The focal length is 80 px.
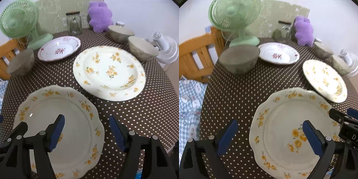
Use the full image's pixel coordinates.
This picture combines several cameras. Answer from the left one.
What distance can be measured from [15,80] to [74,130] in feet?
0.999

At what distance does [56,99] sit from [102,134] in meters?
0.124

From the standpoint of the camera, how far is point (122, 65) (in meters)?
0.247

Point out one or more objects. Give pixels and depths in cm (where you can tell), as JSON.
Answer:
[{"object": "big yellow flower plate", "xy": [109, 73], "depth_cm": 23.5}, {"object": "wavy plate", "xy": [73, 117], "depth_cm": 16.7}, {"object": "white fan", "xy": [166, 46]}, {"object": "glass jar", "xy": [74, 23]}, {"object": "purple soft toy", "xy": [99, 16]}, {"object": "pink flower plate", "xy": [60, 48], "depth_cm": 30.7}]

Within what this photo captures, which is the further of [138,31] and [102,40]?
[138,31]

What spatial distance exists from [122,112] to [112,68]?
0.130 metres

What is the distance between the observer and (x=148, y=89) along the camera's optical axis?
215mm

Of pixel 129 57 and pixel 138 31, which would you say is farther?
pixel 138 31

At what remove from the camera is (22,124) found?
0.282 ft

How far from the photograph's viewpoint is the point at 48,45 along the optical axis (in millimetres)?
300

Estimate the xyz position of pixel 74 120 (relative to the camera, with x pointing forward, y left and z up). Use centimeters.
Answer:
(16.4, 3.1, -6.2)

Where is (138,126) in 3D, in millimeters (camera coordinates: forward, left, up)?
(165, -117, -86)

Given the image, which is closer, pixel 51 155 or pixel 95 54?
pixel 51 155

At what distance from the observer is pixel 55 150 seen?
0.130 meters

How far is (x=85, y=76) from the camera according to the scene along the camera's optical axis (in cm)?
19.7

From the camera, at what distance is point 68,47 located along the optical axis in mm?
306

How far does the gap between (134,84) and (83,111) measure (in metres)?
0.136

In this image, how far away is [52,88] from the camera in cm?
17.5
